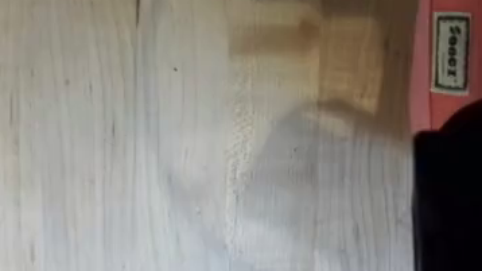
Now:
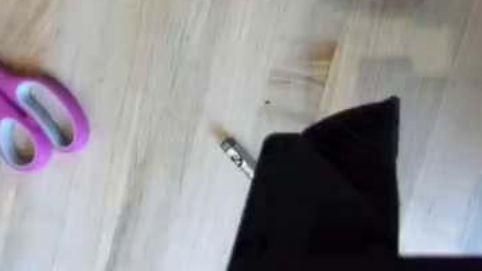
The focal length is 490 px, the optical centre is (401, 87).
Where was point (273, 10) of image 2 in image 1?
out of view
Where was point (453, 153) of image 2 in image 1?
out of view
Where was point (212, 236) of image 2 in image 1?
out of view
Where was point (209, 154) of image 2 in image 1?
out of view
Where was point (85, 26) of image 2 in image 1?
out of view
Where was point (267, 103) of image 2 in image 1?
out of view
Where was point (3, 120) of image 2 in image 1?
out of view
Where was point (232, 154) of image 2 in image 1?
out of view
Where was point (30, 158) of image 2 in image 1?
out of view
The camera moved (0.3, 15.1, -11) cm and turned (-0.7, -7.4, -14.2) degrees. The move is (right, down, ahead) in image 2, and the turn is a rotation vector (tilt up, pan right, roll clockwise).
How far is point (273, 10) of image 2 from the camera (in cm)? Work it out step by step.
Same point in image 1: out of view, so can't triangulate
Estimated depth: about 38.8 cm
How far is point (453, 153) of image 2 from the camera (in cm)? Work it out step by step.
Same point in image 1: out of view, so can't triangulate
Estimated depth: about 38.9 cm
